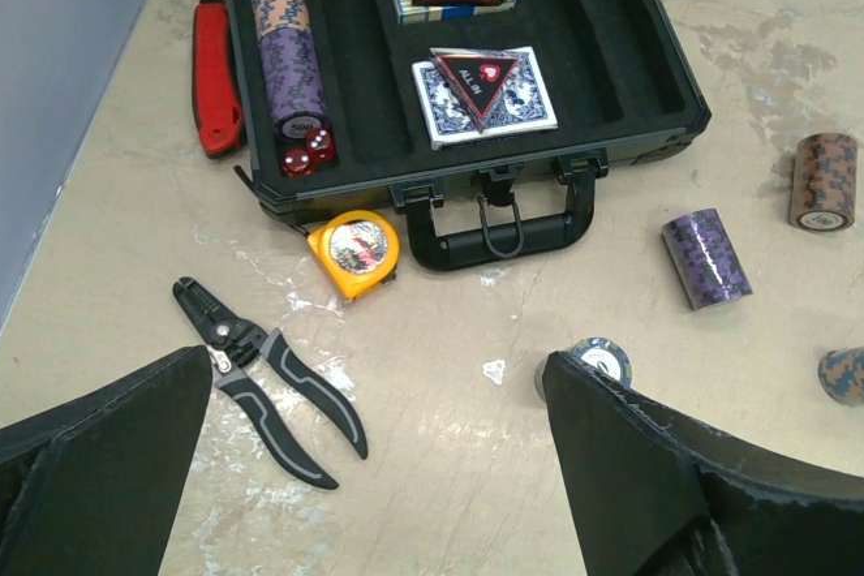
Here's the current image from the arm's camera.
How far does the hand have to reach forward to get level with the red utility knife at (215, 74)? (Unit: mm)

Estimated 314 mm.

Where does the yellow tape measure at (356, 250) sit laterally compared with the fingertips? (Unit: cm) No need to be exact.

Around 3 cm left.

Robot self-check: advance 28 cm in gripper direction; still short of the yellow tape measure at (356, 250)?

No.

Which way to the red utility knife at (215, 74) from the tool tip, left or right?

From what I can see, left.

